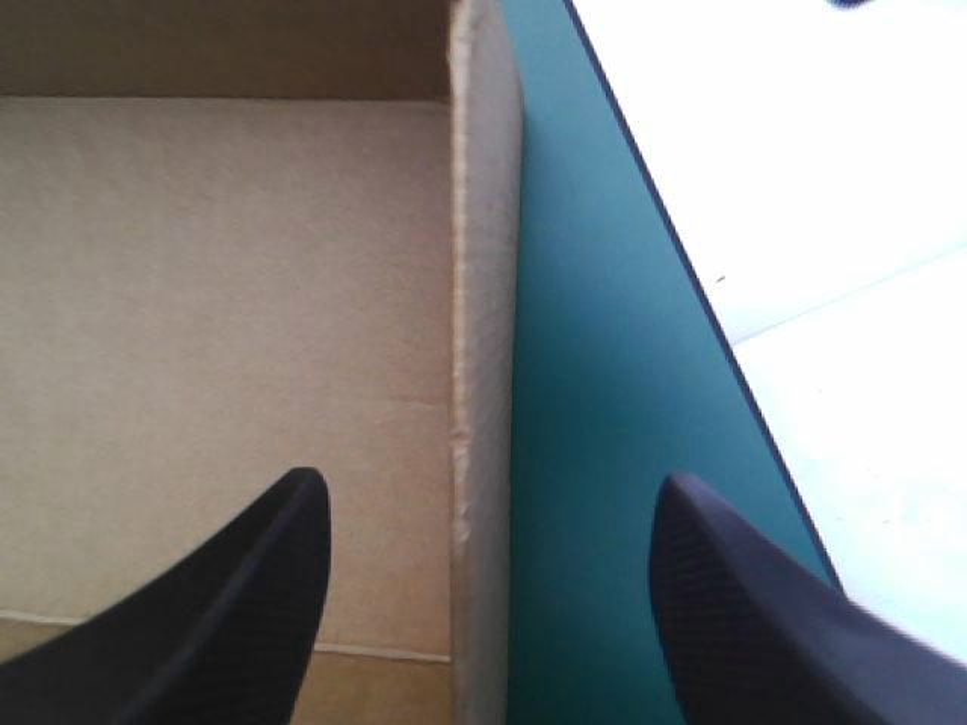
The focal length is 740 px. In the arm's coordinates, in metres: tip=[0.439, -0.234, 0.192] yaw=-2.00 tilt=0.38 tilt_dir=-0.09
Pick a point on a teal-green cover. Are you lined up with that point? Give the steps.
Teal-green cover: at (605, 379)
Where the gripper would land: (531, 429)
Error right in the image ~ 0.022 m
Error up in the image ~ 0.017 m
Image right, in the arm's axes = (cos(yaw), sin(yaw)) = (cos(-2.00), sin(-2.00)) = (-0.416, -0.909)
Image up, in the arm's axes = (-sin(yaw), cos(yaw)) = (0.909, -0.416)
Move = error right * image right + error up * image up = 0.022 * (-0.416, -0.909) + 0.017 * (0.909, -0.416) = (0.006, -0.027) m
New position = tip + move = (0.439, -0.234) + (0.006, -0.027) = (0.445, -0.261) m
Length of the move = sqrt(0.006**2 + (-0.027)**2) = 0.028 m
Lined up (within 0.02 m)? 0.028 >= 0.02, so no
